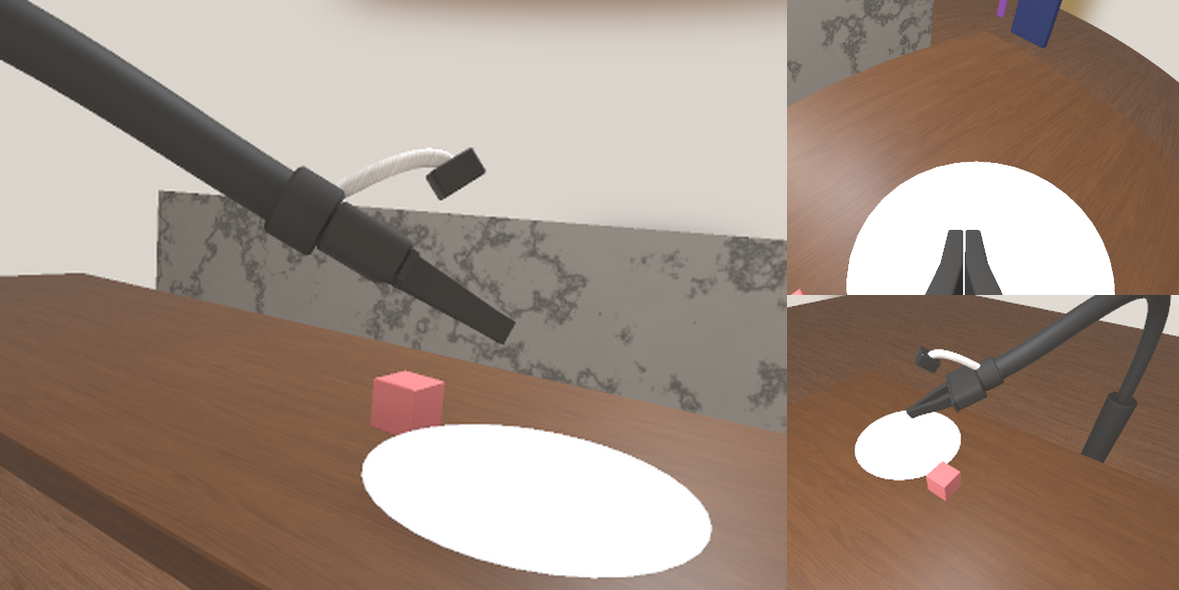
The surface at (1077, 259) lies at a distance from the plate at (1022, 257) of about 58mm.
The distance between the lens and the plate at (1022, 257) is 228mm.
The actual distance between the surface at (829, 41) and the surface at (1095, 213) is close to 614mm.
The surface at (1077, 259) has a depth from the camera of 229mm.
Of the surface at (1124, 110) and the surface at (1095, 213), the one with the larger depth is the surface at (1124, 110).
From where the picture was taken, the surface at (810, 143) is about 275mm away.
